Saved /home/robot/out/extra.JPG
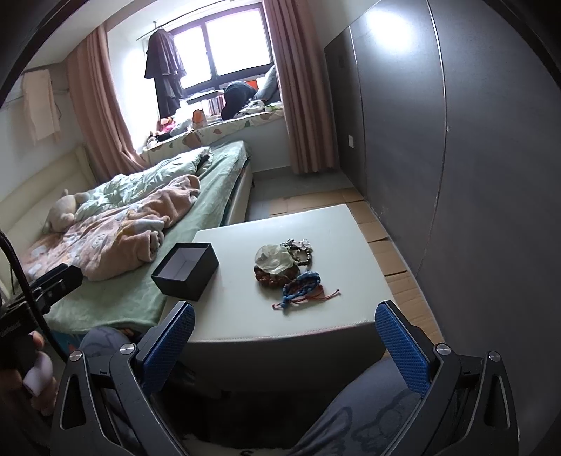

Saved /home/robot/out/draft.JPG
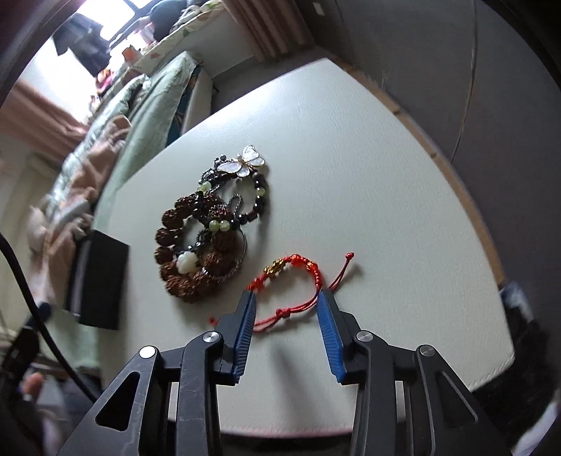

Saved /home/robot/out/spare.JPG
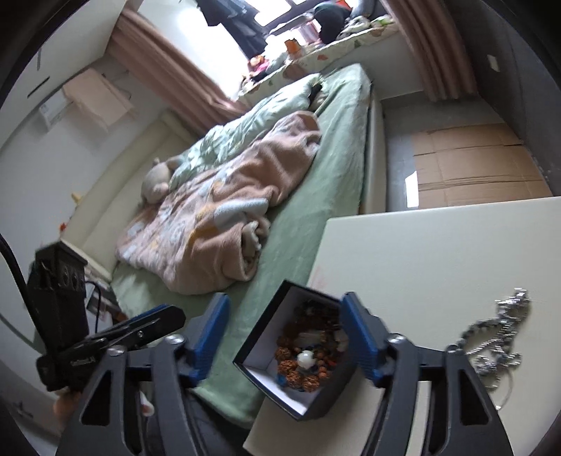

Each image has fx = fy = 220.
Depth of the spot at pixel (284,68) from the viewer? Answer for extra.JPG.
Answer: That's 1284 mm.
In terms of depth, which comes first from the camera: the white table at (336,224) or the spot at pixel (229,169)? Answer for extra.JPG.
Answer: The white table at (336,224) is the nearer one.
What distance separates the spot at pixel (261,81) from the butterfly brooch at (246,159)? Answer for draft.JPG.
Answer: My estimate is 1298 mm.
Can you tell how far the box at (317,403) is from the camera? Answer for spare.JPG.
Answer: 139 mm, roughly.
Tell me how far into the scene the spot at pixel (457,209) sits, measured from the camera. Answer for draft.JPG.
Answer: 100 mm or so.
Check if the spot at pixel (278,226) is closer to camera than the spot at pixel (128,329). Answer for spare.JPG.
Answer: no
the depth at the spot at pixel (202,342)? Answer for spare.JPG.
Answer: Depth: 77 mm.
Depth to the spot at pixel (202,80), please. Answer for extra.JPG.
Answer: Approximately 2116 mm.
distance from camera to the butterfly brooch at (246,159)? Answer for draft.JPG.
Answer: Somewhere near 183 mm.
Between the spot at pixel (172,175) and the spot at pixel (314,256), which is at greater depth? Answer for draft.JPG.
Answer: Looks like the spot at pixel (172,175).
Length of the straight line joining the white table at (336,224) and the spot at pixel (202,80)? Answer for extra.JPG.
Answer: Estimated: 2889 mm.
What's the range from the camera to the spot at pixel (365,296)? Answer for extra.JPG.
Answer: 332 mm or so.
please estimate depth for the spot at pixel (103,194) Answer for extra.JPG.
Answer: It's about 1195 mm away.
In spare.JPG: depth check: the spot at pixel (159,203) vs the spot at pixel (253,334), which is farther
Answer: It would be the spot at pixel (159,203).
